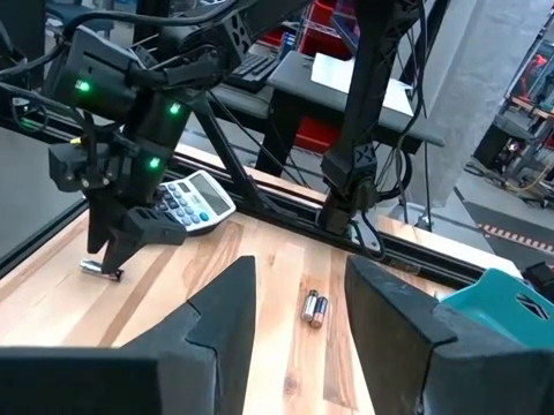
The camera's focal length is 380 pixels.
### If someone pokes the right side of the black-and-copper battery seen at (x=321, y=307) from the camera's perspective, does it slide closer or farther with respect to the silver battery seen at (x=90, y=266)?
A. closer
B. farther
A

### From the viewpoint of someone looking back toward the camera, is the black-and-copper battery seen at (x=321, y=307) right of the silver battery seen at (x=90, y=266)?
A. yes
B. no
B

